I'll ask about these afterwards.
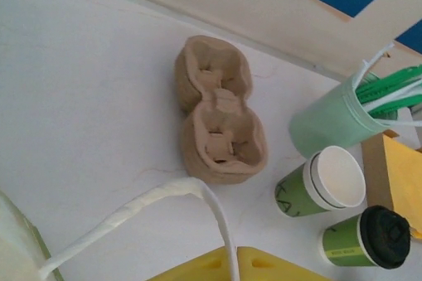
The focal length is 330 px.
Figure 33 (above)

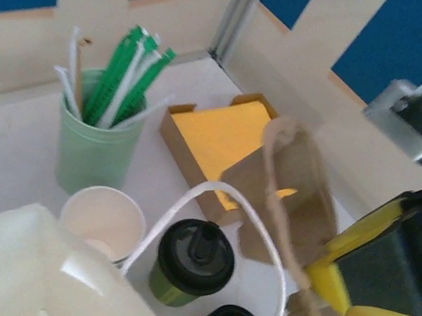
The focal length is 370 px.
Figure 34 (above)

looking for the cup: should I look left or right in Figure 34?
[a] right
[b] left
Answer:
[b] left
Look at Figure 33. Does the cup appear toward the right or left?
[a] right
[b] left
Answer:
[a] right
